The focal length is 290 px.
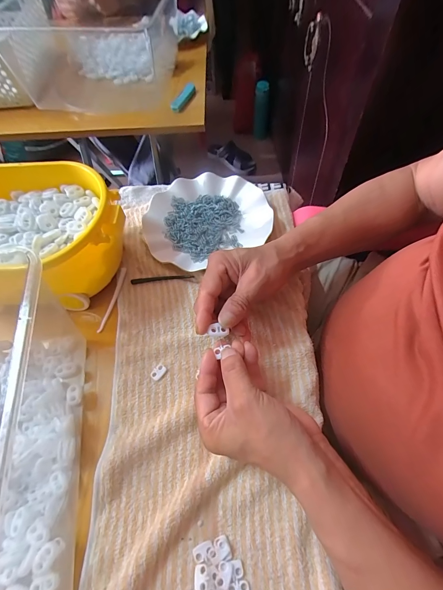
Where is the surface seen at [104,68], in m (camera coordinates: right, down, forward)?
(-0.274, -0.530, 0.715)

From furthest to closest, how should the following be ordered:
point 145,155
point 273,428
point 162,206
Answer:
point 145,155 → point 162,206 → point 273,428

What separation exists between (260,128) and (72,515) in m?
1.598

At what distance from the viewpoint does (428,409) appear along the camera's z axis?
0.704 feet

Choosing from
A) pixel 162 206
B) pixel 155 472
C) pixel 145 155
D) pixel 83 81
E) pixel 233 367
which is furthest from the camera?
pixel 145 155

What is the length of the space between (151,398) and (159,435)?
0.144 ft

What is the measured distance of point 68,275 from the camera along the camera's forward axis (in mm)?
316

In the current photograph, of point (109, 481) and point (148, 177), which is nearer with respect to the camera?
point (109, 481)

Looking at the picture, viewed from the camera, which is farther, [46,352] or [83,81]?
[83,81]

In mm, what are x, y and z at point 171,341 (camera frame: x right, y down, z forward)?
(-60, 59, 346)

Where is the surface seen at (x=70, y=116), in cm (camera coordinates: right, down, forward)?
(-31.4, -36.9, 62.9)

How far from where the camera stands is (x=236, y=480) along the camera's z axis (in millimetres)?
267

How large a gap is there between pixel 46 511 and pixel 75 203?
0.337 m

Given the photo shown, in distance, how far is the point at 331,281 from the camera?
438mm

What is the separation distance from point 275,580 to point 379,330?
23.4 cm

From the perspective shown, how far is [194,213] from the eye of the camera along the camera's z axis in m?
0.438

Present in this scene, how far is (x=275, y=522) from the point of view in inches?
9.77

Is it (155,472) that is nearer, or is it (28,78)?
(155,472)

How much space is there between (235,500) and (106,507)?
12.2 cm

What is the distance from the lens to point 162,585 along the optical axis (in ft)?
0.759

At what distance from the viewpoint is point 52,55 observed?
68.2cm

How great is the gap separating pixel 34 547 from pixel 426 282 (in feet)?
1.333

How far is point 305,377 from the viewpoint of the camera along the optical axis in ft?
1.028
